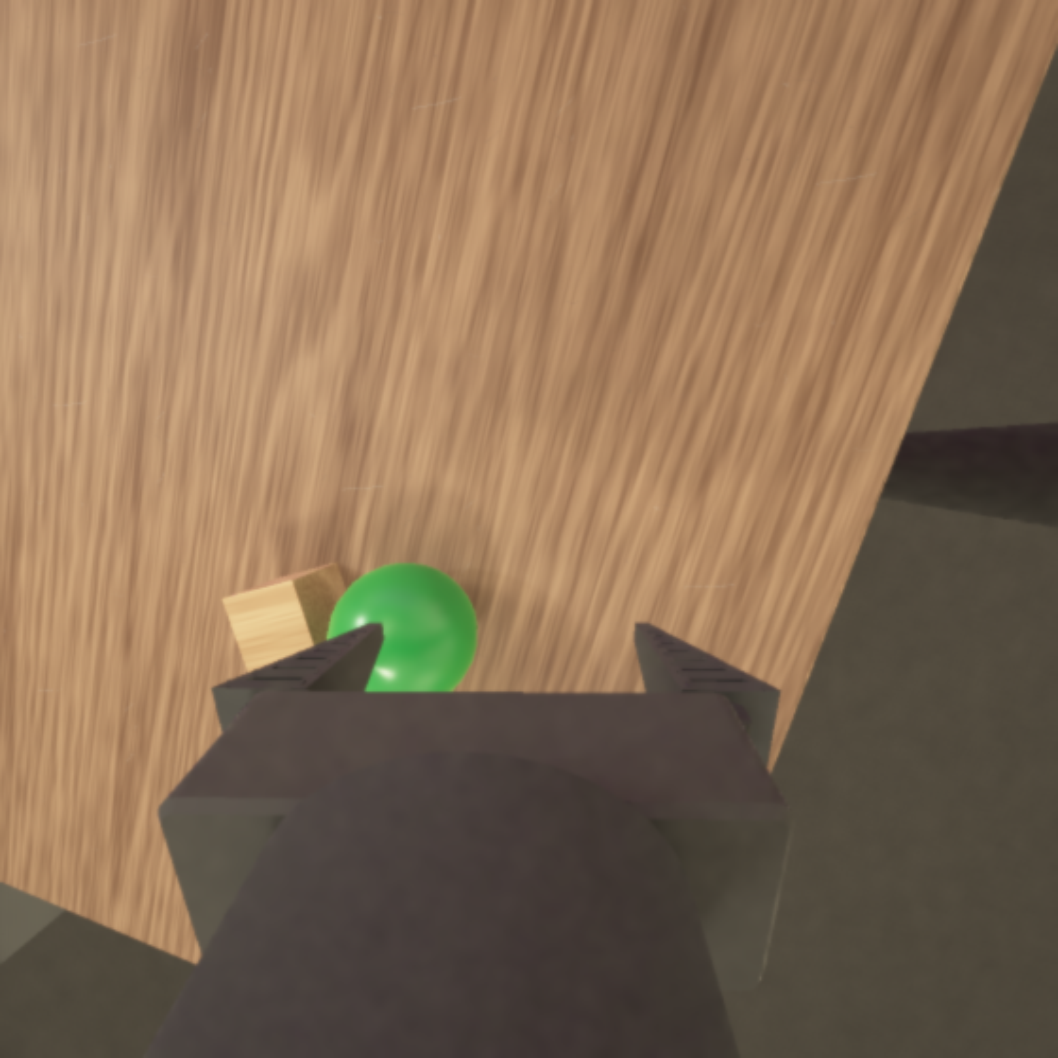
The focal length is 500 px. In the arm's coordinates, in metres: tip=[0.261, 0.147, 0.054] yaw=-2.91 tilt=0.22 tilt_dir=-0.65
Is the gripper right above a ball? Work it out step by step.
Ball: at (412, 626)
Where the gripper would land: (536, 581)
Gap right in the image ≈ -0.035 m
Gap up in the image ≈ -0.003 m
Image right, in the arm's axes = (cos(yaw), sin(yaw)) = (cos(-2.91), sin(-2.91)) = (-0.973, -0.230)
Image up, in the arm's axes = (-sin(yaw), cos(yaw)) = (0.230, -0.973)
Move = gap right * image right + gap up * image up = -0.035 * (-0.973, -0.230) + (-0.003) * (0.230, -0.973) = (0.033, 0.011) m
Target = tip + move = (0.261, 0.147) + (0.033, 0.011) = (0.294, 0.158) m
Distance to move = sqrt(0.033^2 + 0.011^2) = 0.035 m
Lined up (within 0.02 m)? 0.035 >= 0.02, so no
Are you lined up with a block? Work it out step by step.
Block: at (284, 614)
Where the gripper would land: (536, 581)
Gap right in the image ≈ -0.095 m
Gap up in the image ≈ -0.008 m
Image right, in the arm's axes = (cos(yaw), sin(yaw)) = (cos(-2.91), sin(-2.91)) = (-0.973, -0.230)
Image up, in the arm's axes = (-sin(yaw), cos(yaw)) = (0.230, -0.973)
Move = gap right * image right + gap up * image up = -0.095 * (-0.973, -0.230) + (-0.008) * (0.230, -0.973) = (0.091, 0.030) m
Target = tip + move = (0.261, 0.147) + (0.091, 0.030) = (0.352, 0.177) m
Distance to move = sqrt(0.091^2 + 0.030^2) = 0.096 m
Lined up (within 0.02 m)? 0.096 >= 0.02, so no
